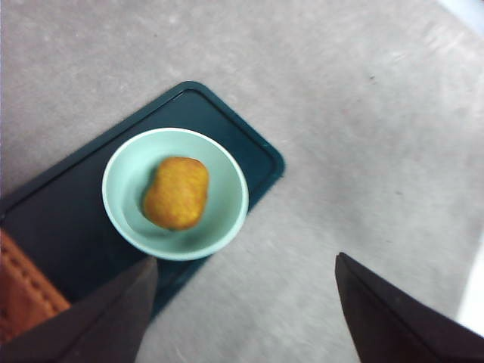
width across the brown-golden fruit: 52mm
